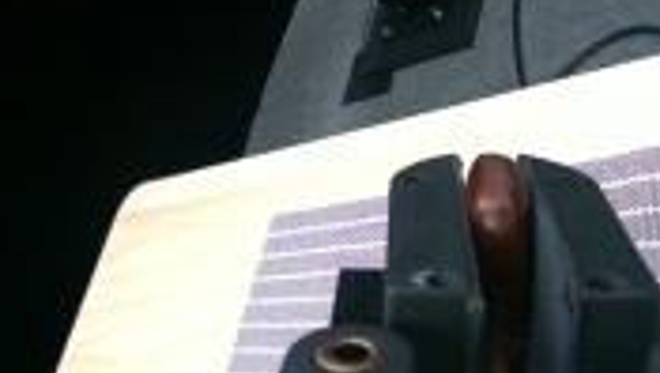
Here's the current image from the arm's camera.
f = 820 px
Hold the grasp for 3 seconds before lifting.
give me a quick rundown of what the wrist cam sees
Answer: Dark gripper jaws are closed around a smooth, rounded brown object above a pale table with a striped, woven-looking patch on it. Beyond the table edge there's a grey surface with a black fixture and a dark cable, and the left side is nearly black.
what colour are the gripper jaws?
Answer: Black or very dark grey
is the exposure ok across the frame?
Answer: No, the tabletop is partly blown out
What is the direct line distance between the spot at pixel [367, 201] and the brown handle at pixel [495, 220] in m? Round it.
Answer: approximately 0.30 meters
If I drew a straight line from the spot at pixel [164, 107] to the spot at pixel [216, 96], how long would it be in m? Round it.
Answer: approximately 0.11 meters
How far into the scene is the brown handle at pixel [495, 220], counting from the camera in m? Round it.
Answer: approximately 0.10 meters
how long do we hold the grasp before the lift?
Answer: Hold it for 3 seconds before lifting.
